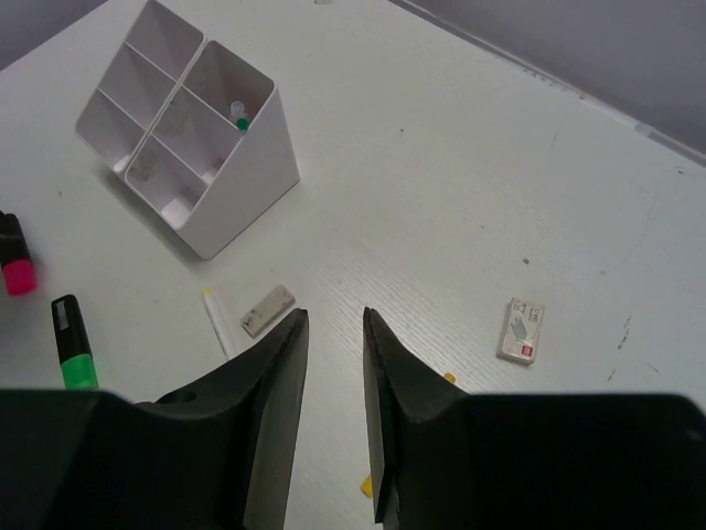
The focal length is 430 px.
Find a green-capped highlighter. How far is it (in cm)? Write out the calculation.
Position in the image: (70, 330)
Endpoints: (57, 347), (87, 340)
Apparent span = √((87 − 57)² + (347 − 340)²) = 31 px
Physical span ≈ 2.8 cm
Depth = focal length × physical span / apparent span = 430 × 2.8 / 31 = 38.8 cm
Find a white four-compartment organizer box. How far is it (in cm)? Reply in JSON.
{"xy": [206, 166], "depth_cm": 49.2}
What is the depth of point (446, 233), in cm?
45.0
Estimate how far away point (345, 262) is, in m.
0.444
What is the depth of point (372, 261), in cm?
44.3
